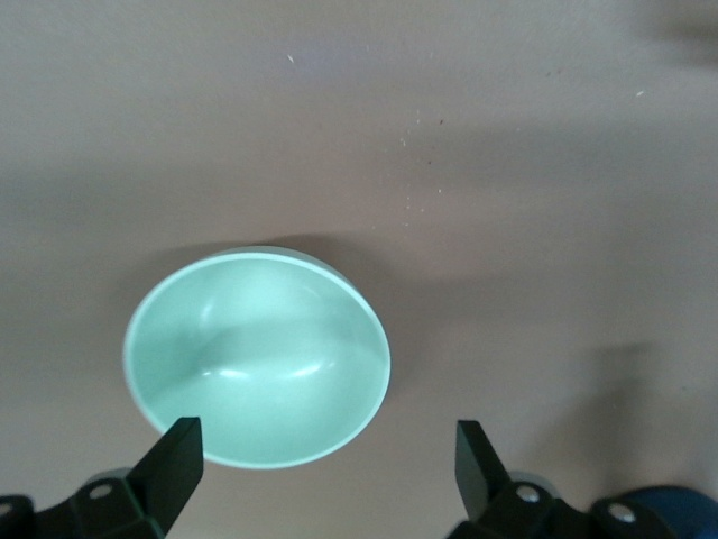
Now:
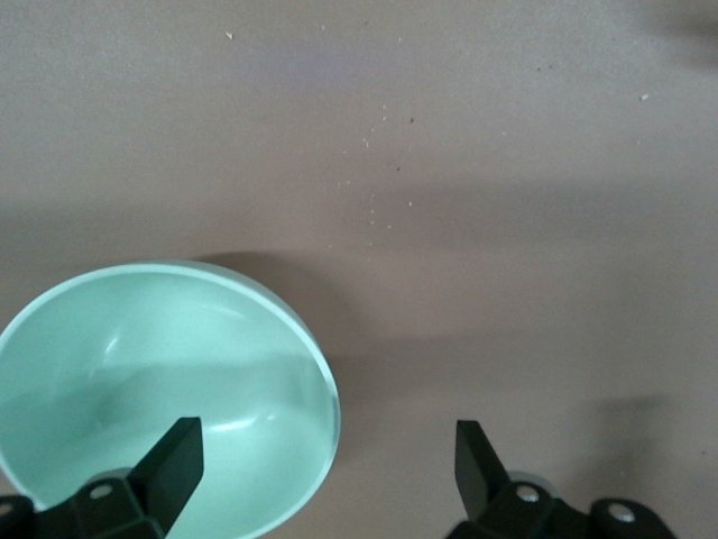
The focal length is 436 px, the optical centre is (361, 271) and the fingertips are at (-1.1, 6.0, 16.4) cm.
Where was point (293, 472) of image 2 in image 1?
[349, 407]
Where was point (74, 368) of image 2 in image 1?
[179, 331]
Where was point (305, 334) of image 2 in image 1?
[355, 291]
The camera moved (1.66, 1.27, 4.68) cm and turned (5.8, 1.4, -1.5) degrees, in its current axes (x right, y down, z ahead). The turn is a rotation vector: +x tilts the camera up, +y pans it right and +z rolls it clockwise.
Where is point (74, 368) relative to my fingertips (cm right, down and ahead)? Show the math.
Same point in image 1: (179, 331)
Lens distortion: small
Corrected for the turn = (179, 331) rotated by (-5.8, -1.4, 1.5) degrees = (161, 373)
Disparity in x = 161 - 74 = 87 px
Pixels from centre = 161 - 361 = -200 px
Depth = (focal length · move right - pixels from centre · move ahead) / disparity = (436 · 1.66 - (-200) · 4.68) / 87 = (723.76 - (-936)) / 87 = 1659.76 / 87 = 19.1 cm
Right of the camera ≈ -12.8 cm
Down from the camera ≈ 4.3 cm
From the fingertips = (right, down, depth) - fingertips = (-12.8, 4.3, 19.1) - (-1.1, 6.0, 16.4) = (-11.7, -1.7, 2.7) cm
Would closing now pinch that exact spot? no
